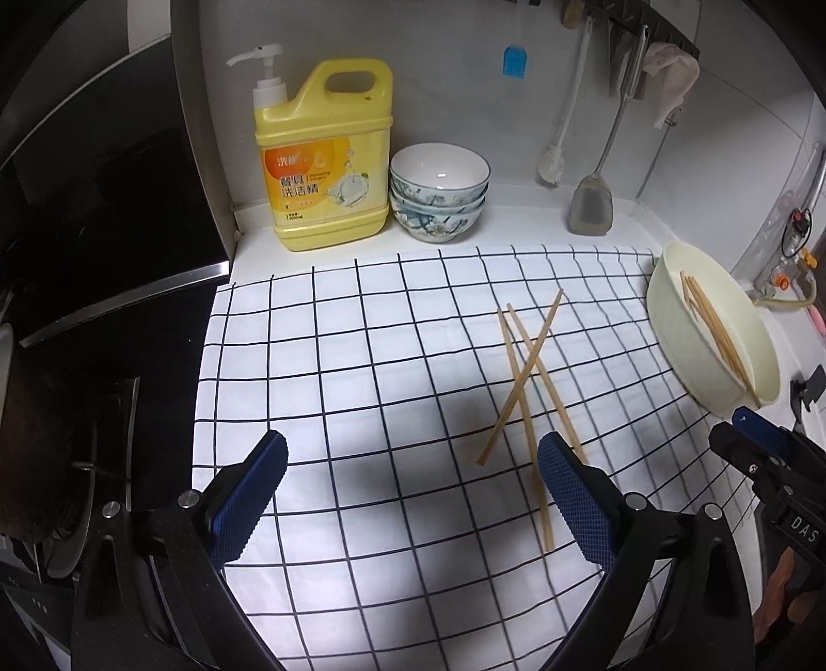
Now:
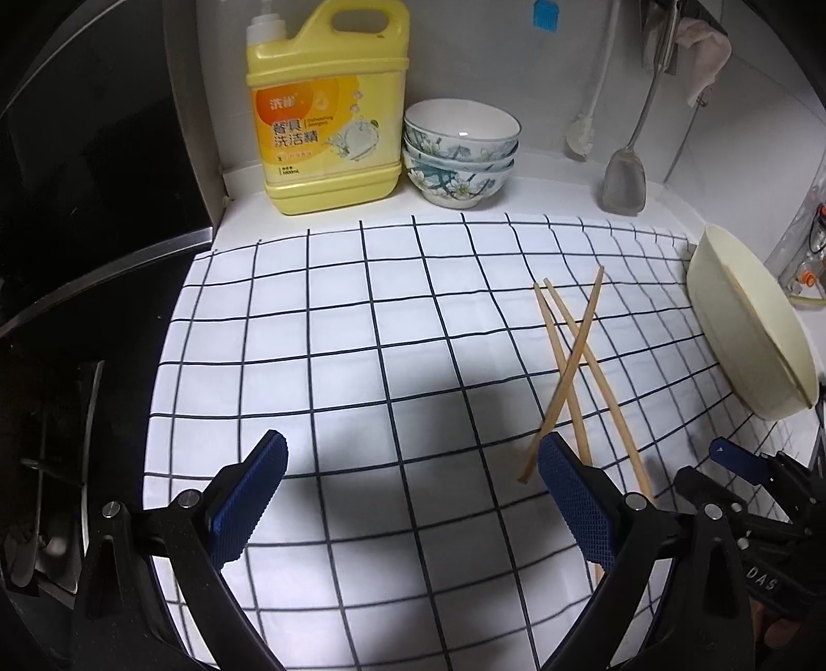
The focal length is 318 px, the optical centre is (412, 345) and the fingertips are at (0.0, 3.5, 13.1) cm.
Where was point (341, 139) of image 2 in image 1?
[337, 190]
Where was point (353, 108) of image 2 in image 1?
[346, 164]
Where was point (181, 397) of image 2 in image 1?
[220, 406]
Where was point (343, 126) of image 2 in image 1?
[339, 180]
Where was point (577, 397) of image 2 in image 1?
[528, 400]
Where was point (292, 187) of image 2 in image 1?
[297, 230]
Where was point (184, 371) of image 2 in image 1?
[220, 386]
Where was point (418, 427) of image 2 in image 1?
[402, 424]
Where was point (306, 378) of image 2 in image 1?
[318, 389]
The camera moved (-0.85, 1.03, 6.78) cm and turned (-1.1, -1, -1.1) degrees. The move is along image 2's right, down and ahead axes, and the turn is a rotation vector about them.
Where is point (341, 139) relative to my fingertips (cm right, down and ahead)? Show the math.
Match in image 1: (337, 190)
Lens distortion: too large to triangulate
Estimated depth: about 23.3 cm
Right of the camera: about -6.3 cm
Down from the camera: about -18.2 cm
Offset = (right, down, depth) - fingertips = (-6.3, -18.2, 23.3) - (0.0, 3.5, 13.1) = (-6.3, -21.7, 10.2) cm
Between the fingers? no
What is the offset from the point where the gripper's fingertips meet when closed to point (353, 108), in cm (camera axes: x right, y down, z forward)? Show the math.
Match in image 1: (346, 164)
Lens distortion: too large to triangulate
Estimated depth: about 21.1 cm
Right of the camera: about -5.1 cm
Down from the camera: about -20.2 cm
Offset = (right, down, depth) - fingertips = (-5.1, -20.2, 21.1) - (0.0, 3.5, 13.1) = (-5.1, -23.7, 8.0) cm
Between the fingers? no
